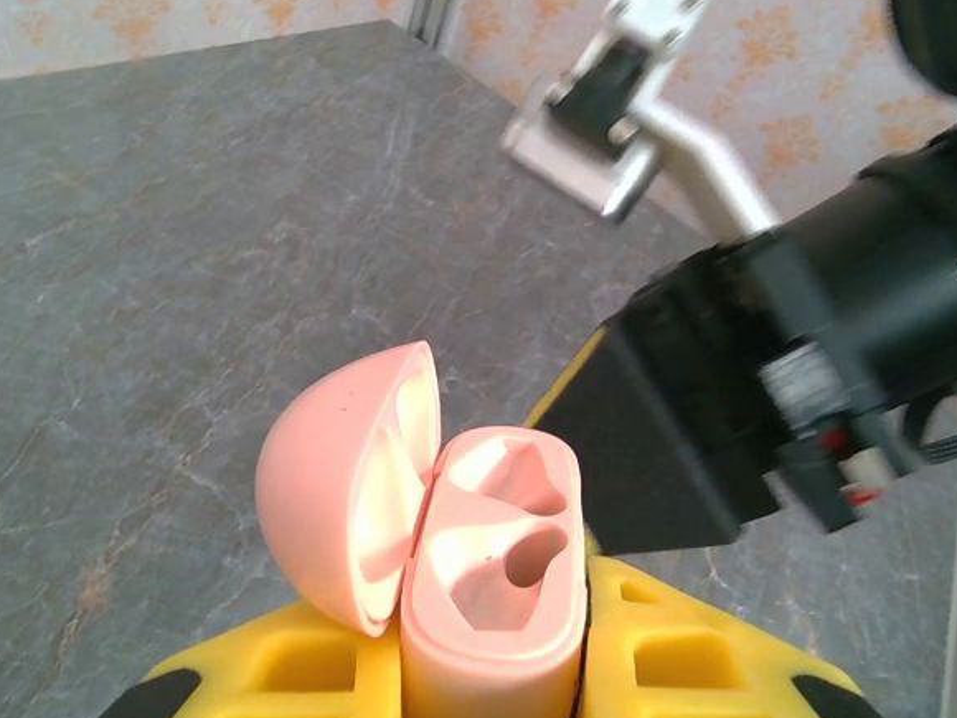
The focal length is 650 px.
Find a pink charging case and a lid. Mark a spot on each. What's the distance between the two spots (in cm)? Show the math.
Pink charging case: at (464, 540), depth ≈ 7.8 cm
Lid: at (347, 459), depth ≈ 6.6 cm
Difference across the image ≈ 1.6 cm
Depth difference = 7.8 - 6.6 = 1.2 cm
Total distance = √(difference across the image² + depth difference²) = √(1.6² + 1.2²) = 2.0 cm
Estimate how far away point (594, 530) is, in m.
0.16
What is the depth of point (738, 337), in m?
0.15
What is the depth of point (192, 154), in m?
0.46
